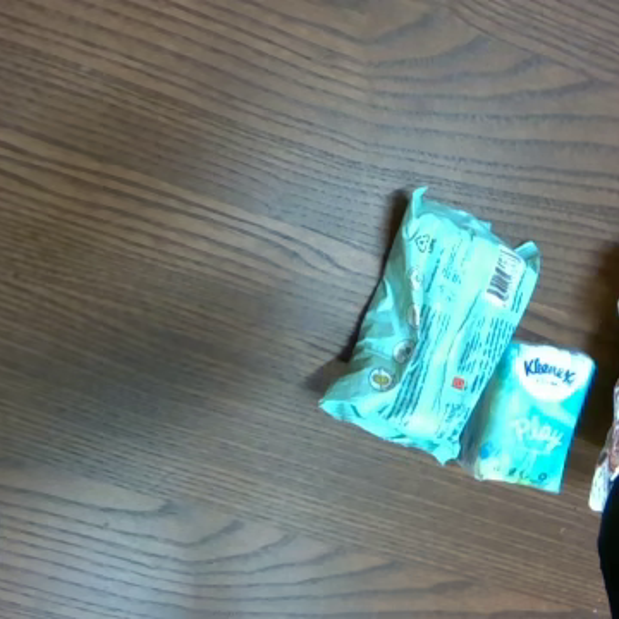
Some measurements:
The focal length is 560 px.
The approach-axis offset between the TCP and the teal packet at [458, 284] is 180 mm.
In this image, the teal packet at [458, 284] sits on the gripper's right.
